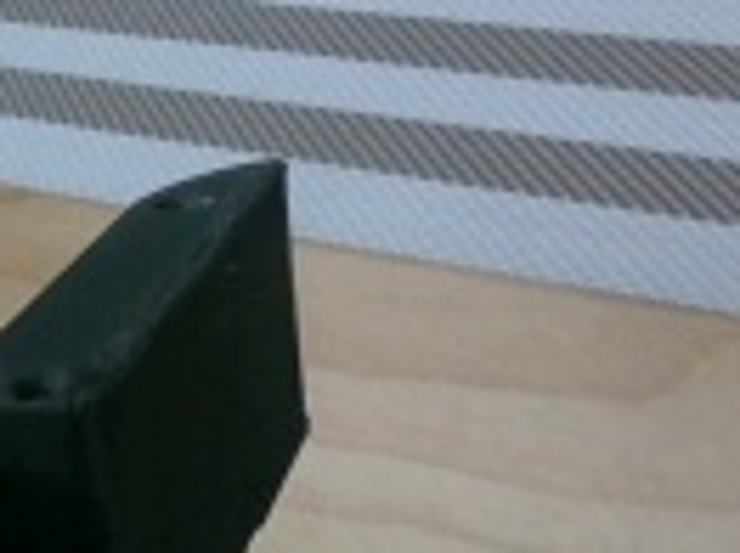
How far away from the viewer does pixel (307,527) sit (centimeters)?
17.9 cm
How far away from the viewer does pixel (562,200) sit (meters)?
0.191 m
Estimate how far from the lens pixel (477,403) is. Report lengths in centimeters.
17.8 cm
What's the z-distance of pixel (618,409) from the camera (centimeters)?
16.9 cm
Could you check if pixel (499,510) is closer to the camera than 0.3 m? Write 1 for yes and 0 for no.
1
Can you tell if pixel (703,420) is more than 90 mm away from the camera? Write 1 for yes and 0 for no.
1
